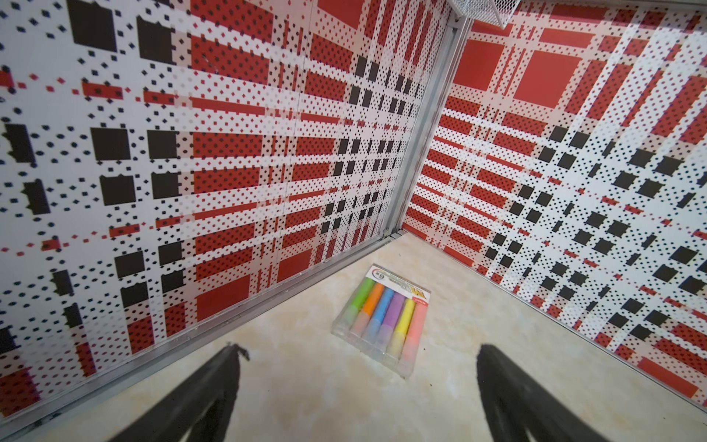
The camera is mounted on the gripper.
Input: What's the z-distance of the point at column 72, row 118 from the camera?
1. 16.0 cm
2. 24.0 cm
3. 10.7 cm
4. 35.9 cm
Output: 1
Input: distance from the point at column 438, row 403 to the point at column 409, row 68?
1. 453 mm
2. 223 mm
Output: 1
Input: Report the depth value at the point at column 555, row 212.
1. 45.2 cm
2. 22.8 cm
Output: 1
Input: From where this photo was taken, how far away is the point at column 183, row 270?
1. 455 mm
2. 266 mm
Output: 2
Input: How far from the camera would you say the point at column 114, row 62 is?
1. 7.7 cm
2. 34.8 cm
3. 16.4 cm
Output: 3
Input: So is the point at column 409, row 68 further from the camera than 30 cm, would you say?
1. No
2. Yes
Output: 2
